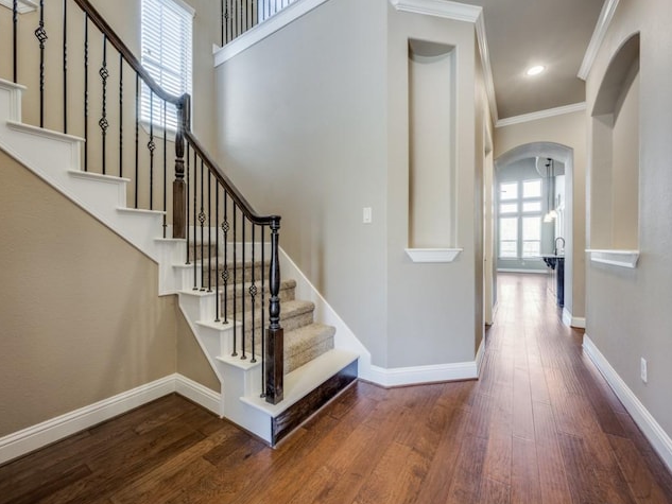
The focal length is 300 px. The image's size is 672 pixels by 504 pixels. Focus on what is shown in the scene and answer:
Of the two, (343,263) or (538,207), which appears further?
(538,207)

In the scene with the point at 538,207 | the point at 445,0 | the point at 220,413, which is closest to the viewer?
the point at 220,413

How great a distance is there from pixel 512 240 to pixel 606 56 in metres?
9.22

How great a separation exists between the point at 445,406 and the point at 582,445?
71 centimetres

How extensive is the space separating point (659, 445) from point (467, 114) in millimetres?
2355

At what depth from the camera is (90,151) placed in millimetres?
2636

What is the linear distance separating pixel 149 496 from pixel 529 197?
12.0 metres

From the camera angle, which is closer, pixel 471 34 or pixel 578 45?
pixel 471 34

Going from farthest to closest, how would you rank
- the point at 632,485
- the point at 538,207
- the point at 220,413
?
the point at 538,207, the point at 220,413, the point at 632,485

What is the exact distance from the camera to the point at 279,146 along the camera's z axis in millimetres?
2919

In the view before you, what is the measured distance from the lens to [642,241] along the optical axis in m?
1.83

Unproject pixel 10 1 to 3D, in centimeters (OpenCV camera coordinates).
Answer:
(-233, -179, 214)

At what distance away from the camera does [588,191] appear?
312 centimetres

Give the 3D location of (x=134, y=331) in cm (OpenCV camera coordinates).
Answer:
(-135, 53, 200)

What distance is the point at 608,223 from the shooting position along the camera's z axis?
2929 mm

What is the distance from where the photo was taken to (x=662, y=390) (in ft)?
5.15

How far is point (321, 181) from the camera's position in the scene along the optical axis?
8.58 feet

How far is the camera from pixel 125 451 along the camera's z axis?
5.18 ft

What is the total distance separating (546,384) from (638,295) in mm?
902

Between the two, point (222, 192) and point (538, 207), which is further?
point (538, 207)

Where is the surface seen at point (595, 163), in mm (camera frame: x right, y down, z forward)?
(2589, -881, 2989)

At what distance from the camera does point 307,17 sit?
2668 mm

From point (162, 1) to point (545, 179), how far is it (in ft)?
36.3
